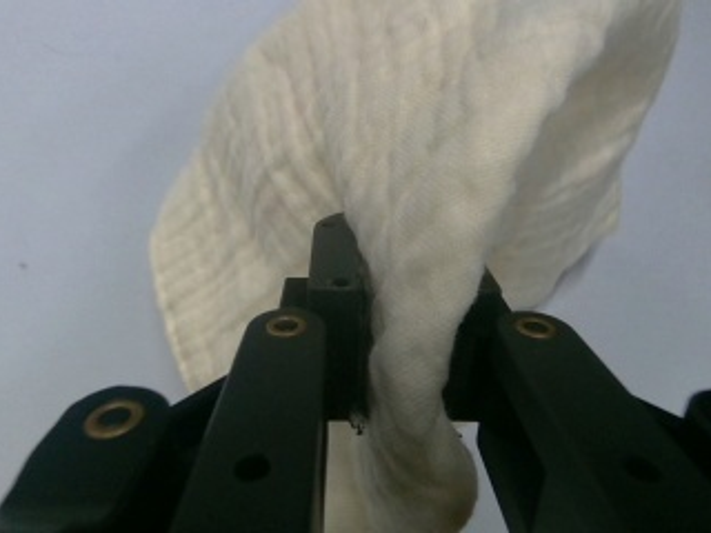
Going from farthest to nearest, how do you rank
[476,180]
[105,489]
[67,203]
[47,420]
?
[67,203], [47,420], [476,180], [105,489]

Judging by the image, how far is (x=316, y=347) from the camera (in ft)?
0.230

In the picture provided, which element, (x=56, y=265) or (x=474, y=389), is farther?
(x=56, y=265)

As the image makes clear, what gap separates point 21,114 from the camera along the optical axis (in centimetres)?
21.0

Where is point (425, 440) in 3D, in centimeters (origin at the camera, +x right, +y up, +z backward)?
(1.2, -3.0, -8.2)

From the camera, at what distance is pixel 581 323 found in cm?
20.2

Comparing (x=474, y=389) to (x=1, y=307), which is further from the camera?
(x=1, y=307)

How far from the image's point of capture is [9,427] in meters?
0.170

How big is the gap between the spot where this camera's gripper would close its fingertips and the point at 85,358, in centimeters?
13.4

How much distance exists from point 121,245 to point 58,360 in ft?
0.164

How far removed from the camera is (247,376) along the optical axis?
0.211 feet

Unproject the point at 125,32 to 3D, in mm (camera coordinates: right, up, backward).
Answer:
(-111, 113, -229)

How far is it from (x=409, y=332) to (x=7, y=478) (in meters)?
0.169

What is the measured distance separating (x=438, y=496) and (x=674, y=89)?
0.255 meters

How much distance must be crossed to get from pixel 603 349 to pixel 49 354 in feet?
0.719

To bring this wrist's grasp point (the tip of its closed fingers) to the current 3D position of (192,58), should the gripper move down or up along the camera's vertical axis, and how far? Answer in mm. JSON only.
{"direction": "up", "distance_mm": 106}

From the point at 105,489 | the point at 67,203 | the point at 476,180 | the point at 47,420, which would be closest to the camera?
the point at 105,489

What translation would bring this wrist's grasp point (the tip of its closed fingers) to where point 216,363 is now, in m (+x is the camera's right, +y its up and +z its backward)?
(-0.058, -0.028, -0.057)

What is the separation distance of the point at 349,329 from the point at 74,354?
14.6cm

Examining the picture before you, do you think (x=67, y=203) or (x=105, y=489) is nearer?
(x=105, y=489)

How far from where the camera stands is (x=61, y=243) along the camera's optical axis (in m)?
0.194

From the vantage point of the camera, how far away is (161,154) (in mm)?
210

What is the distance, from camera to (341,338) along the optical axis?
0.276 feet

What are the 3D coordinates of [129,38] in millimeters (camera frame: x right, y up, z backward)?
(-108, 110, -228)

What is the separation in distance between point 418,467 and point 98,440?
0.054m

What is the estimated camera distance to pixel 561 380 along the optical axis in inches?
2.52

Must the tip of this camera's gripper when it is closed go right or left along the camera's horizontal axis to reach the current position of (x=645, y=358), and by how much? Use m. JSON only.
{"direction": "right", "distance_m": 0.111}
